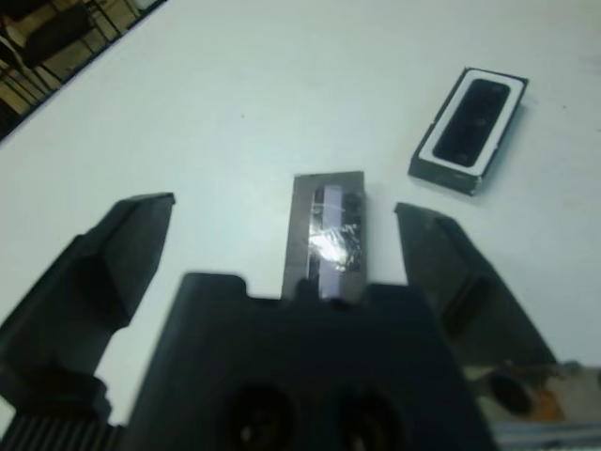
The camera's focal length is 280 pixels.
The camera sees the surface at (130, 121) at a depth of 36 centimeters.
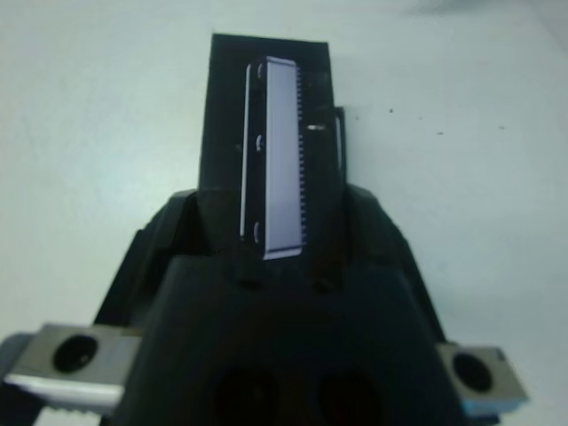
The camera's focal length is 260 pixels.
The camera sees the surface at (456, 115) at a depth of 16 centimeters.
